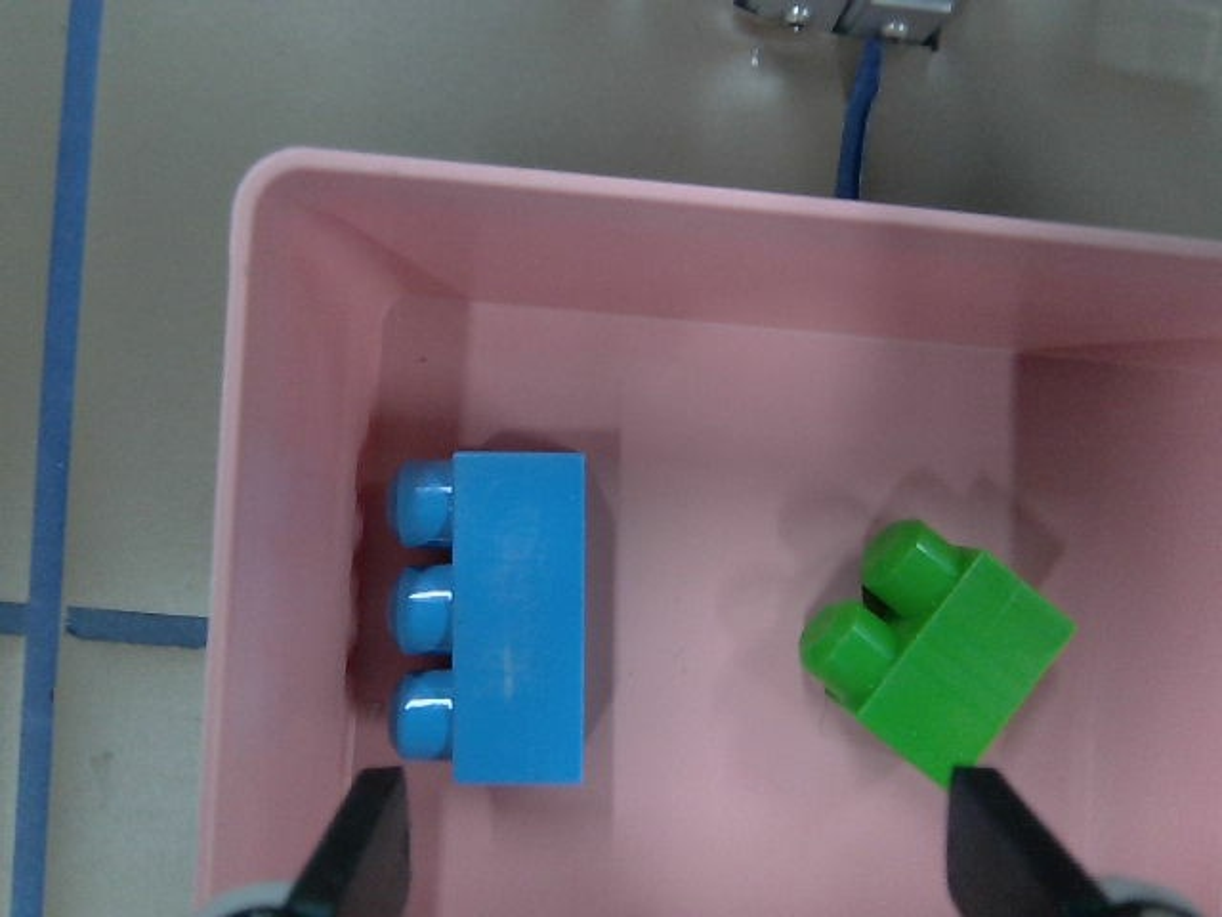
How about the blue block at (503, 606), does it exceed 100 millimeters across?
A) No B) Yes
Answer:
A) No
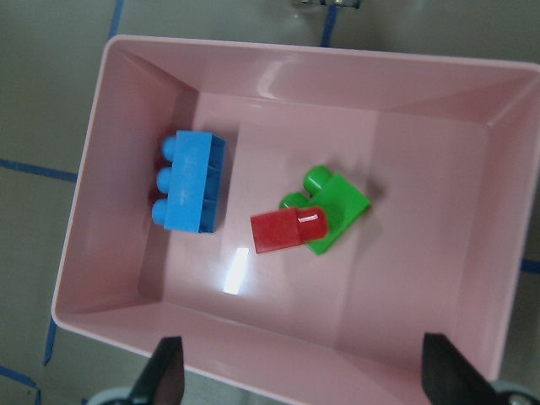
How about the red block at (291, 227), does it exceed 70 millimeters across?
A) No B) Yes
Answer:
A) No
